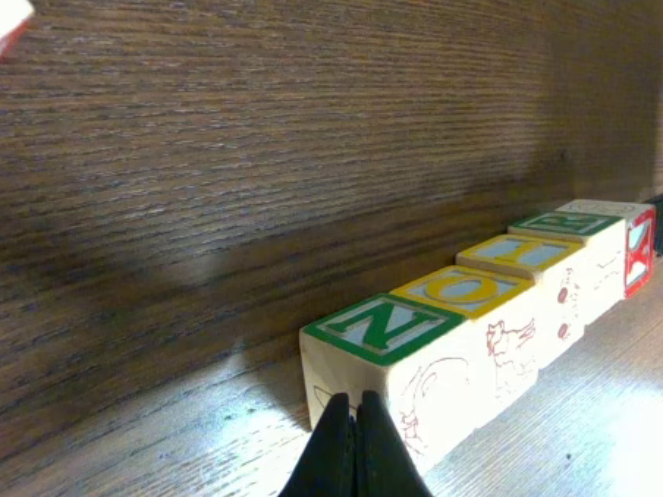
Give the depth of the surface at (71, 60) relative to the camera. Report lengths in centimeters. The camera is separated from the surface at (71, 60) by 7.9 cm.
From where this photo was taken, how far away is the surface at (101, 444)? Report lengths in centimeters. Relative to the camera, the surface at (101, 444) sits at a depth of 9.0 cm.
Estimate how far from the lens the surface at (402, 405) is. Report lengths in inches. The camera is separated from the surface at (402, 405) by 3.9 in.
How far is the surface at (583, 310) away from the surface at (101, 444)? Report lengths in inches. The distance from the surface at (583, 310) to the surface at (101, 444) is 5.4 in.
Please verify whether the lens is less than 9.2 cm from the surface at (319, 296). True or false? false
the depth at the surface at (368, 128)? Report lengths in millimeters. The surface at (368, 128) has a depth from the camera of 120 mm.
